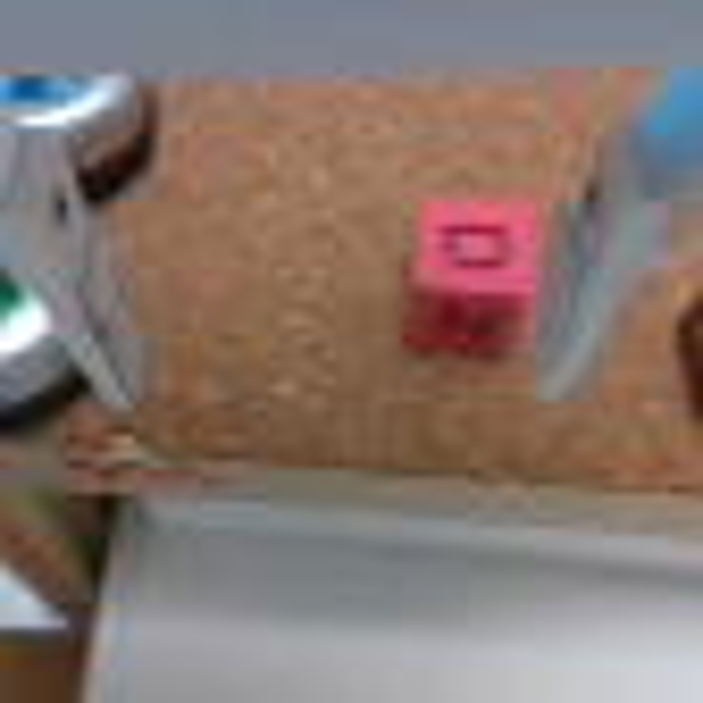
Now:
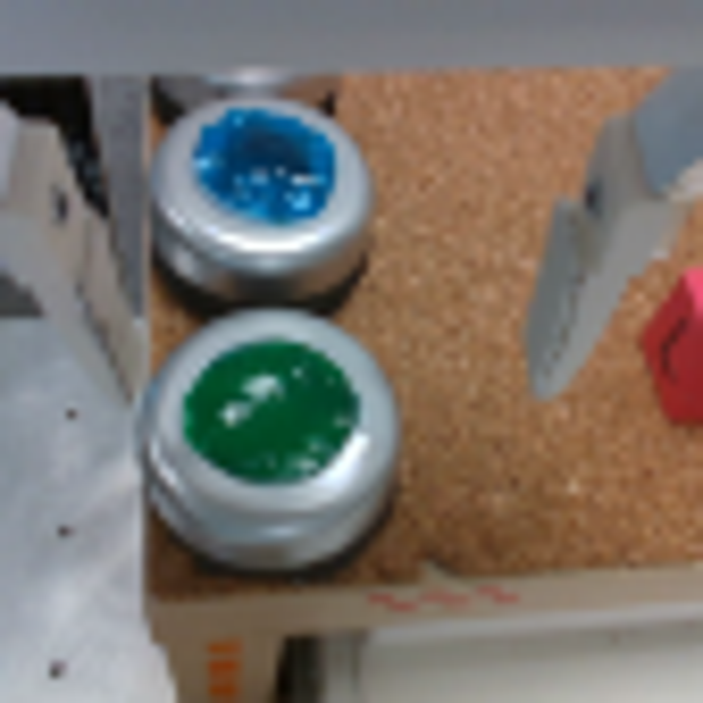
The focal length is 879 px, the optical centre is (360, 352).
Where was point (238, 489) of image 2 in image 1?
out of view
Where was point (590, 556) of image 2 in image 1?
[275, 450]
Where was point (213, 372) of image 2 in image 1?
out of view
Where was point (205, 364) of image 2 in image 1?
out of view
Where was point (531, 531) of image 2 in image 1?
[228, 421]
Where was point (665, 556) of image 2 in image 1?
[350, 462]
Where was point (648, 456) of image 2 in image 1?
[369, 370]
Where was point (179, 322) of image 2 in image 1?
out of view
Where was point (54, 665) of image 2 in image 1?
out of view
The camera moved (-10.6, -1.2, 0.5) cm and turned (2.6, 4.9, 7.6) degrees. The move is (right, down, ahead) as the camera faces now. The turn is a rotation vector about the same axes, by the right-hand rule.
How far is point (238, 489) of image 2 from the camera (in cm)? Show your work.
In image 1: out of view, so can't triangulate
Depth ≈ 21.4 cm
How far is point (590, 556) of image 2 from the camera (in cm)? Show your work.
In image 1: (275, 450)
Lens distortion: small
With the camera's turn undone = (275, 450) rotated by (-2.6, -4.9, -7.6) degrees = (214, 508)
Shift in x = 214 - 590 = -376 px
Pixels from centre = 214 - 360 = -146 px
Depth = (focal length × move right - pixels from centre × move ahead) / shift = (879 × (-10.6) - (-146) × 0.5) / (-376) = (-9317.4 - (-73)) / (-376) = -9244.4 / (-376) = 24.6 cm
